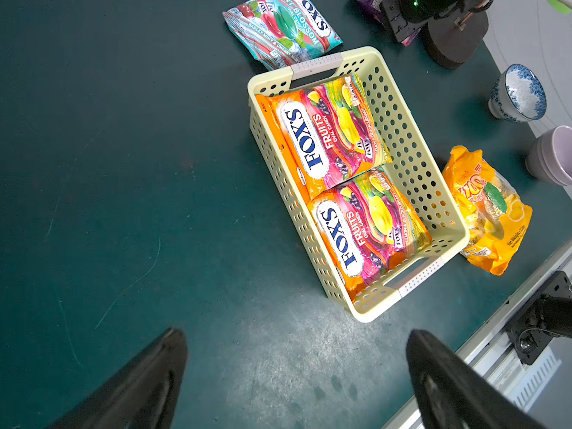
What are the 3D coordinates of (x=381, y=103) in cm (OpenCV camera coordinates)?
(14.5, -15.7, 35.3)

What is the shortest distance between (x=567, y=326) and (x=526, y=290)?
0.069 m

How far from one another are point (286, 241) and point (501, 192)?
1.198ft

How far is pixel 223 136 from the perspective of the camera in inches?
13.37

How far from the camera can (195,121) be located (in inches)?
13.13

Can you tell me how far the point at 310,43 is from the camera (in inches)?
15.05

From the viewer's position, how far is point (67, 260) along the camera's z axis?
0.275 meters

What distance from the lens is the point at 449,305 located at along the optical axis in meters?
0.386

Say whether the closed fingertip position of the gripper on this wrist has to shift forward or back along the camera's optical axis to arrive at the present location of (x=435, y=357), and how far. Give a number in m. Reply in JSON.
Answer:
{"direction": "back", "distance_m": 0.019}

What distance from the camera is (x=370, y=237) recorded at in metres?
0.317

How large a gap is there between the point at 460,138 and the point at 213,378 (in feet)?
1.837

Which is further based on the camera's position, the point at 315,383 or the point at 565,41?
the point at 565,41

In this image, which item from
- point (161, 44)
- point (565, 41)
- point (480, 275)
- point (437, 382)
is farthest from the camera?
point (565, 41)

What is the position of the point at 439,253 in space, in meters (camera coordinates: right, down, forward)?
(0.201, 0.047, 0.305)

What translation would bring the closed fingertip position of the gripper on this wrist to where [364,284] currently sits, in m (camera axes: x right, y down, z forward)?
(0.096, 0.034, 0.205)

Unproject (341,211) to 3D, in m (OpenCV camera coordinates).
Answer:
(0.073, -0.004, 0.311)

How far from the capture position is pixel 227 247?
1.042ft

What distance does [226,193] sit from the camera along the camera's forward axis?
12.92 inches

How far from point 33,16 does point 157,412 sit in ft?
1.489

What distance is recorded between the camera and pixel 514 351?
39.8cm

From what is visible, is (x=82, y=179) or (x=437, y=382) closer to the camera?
(x=437, y=382)

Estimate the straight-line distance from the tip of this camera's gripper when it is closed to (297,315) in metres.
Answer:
0.242

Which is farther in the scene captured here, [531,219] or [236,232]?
[531,219]

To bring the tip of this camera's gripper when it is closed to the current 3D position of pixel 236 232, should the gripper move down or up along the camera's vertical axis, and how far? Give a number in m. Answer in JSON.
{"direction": "up", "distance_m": 0.026}

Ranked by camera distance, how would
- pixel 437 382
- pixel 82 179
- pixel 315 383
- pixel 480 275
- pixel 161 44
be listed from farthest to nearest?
pixel 480 275, pixel 161 44, pixel 315 383, pixel 82 179, pixel 437 382

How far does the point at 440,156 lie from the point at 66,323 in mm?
586

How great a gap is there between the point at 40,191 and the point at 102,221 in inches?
2.71
